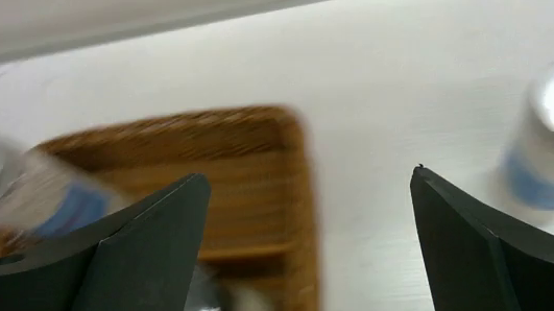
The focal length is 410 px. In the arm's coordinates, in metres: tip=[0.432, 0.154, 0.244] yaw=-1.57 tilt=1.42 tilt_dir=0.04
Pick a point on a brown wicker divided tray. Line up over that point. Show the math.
Brown wicker divided tray: at (138, 146)
Going straight down, the gripper lands at: (376, 287)
Error right in the picture ≈ -0.217 m
Error up in the picture ≈ 0.130 m
Picture right, in the arm's axes = (cos(yaw), sin(yaw)) = (cos(-1.57), sin(-1.57)) = (0.001, -1.000)
Picture up, in the arm's axes = (-sin(yaw), cos(yaw)) = (1.000, 0.001)
Move = error right × picture right + error up × picture up = -0.217 × (0.001, -1.000) + 0.130 × (1.000, 0.001) = (0.130, 0.217) m
Goal = tip + move = (0.432, 0.154) + (0.130, 0.217) = (0.562, 0.371) m
Length of the move = √(0.130² + 0.217²) = 0.253 m
Already lined up (within 0.02 m)? 0.253 ≥ 0.02, so no
